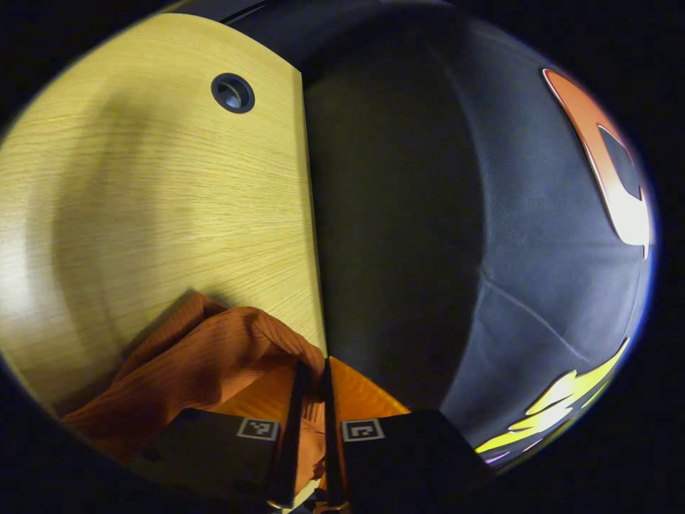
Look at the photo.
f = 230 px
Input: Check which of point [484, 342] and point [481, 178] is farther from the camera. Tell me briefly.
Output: Farther: point [484, 342]
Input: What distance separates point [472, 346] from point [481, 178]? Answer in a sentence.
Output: I'd say 18.9 cm.
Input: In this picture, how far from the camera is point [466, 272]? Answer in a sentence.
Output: It's about 18.8 cm away.
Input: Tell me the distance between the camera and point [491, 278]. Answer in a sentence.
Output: Point [491, 278] sits about 18.4 cm away.
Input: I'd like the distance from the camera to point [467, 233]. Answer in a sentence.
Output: The camera is 18.2 cm from point [467, 233].
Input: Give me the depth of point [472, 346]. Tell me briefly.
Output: Around 19.9 cm.
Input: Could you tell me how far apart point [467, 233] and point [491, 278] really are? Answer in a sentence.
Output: That's roughly 5.6 cm.
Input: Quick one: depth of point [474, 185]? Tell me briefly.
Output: 16.8 cm.
